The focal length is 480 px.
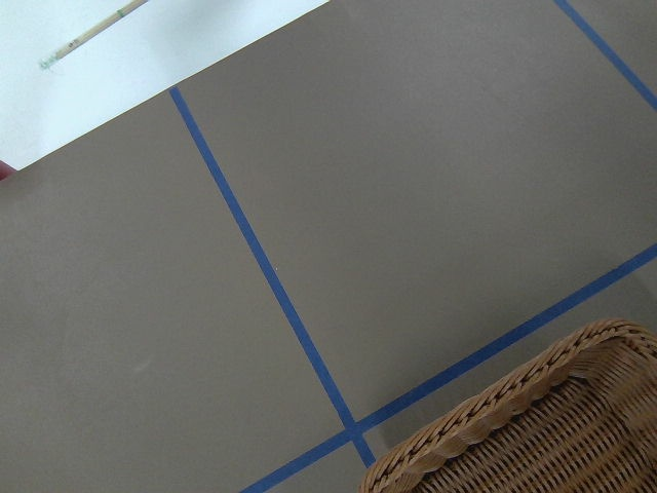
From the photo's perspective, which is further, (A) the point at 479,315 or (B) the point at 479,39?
(B) the point at 479,39

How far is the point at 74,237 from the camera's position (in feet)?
1.602

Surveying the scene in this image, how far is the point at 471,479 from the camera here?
36.4 centimetres

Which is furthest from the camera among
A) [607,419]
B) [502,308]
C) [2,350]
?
[2,350]

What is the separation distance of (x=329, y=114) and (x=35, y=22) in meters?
0.524

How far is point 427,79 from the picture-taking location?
49.2cm

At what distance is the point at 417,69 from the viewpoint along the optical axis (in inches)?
19.57

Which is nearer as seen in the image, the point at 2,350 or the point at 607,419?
the point at 607,419

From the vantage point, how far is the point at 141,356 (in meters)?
0.446

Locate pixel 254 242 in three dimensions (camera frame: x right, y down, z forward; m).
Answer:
(-0.073, -0.006, 0.465)

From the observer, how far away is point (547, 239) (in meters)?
0.433

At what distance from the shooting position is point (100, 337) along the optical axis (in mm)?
456

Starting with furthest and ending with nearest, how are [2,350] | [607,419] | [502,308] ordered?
[2,350] → [502,308] → [607,419]

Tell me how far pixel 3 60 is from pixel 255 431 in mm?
660

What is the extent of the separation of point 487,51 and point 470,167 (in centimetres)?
13.3

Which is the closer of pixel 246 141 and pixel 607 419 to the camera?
pixel 607 419

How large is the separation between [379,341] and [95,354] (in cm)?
26.7

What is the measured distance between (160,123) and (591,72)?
44.8cm

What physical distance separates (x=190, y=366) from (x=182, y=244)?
11.8 centimetres

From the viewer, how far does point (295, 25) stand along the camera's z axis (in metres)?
0.530

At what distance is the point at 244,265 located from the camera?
45.9cm

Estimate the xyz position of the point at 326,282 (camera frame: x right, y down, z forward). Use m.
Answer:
(-0.002, 0.032, 0.445)

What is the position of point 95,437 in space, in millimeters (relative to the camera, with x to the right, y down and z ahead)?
(-210, 170, 430)
